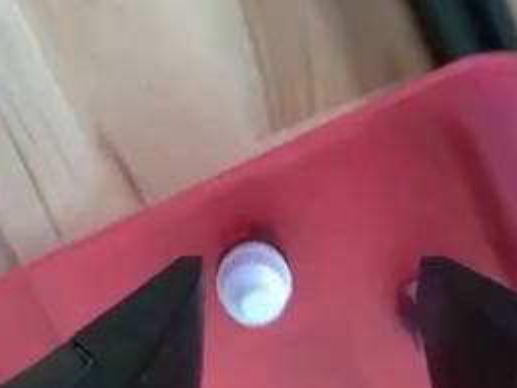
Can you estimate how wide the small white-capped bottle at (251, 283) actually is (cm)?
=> 1.7 centimetres
